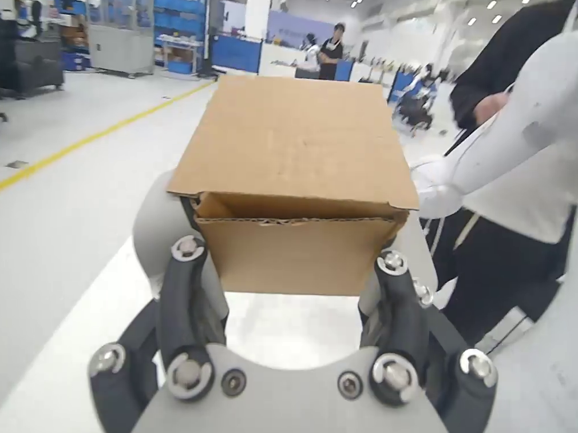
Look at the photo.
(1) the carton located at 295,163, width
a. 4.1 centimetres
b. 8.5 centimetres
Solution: b
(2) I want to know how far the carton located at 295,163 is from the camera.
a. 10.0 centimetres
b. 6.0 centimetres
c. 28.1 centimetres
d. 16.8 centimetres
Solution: a
